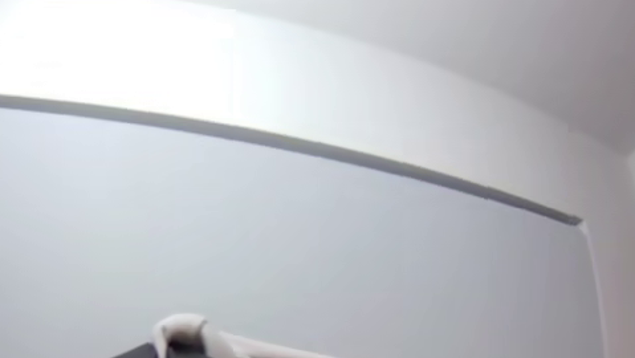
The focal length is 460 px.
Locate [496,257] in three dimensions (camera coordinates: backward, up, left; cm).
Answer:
(-103.0, -16.7, -44.0)

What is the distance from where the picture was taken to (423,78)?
1261mm

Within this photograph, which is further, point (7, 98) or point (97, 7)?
point (97, 7)

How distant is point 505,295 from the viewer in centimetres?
98.3

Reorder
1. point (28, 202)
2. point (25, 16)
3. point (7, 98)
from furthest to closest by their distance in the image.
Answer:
1. point (25, 16)
2. point (7, 98)
3. point (28, 202)

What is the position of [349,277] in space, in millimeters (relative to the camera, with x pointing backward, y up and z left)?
(-860, -183, -65)

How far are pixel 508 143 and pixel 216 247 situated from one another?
2.971 feet

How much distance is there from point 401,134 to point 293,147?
286 mm

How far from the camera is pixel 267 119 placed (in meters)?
0.971

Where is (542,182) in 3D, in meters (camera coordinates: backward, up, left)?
(-1.233, 0.011, -0.676)

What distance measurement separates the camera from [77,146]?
81.6 centimetres

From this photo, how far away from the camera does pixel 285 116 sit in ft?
3.268

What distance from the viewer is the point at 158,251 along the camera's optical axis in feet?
2.478

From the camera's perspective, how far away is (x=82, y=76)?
0.885m

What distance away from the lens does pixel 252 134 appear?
0.943m

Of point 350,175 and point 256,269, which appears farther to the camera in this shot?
point 350,175

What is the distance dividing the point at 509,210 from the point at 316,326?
650 millimetres

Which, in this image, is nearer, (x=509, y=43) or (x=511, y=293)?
(x=511, y=293)

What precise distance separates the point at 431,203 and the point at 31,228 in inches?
33.27

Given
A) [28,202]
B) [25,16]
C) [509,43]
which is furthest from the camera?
[509,43]

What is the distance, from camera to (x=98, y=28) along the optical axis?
981 mm

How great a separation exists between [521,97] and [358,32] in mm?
577

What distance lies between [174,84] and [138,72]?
0.086 meters
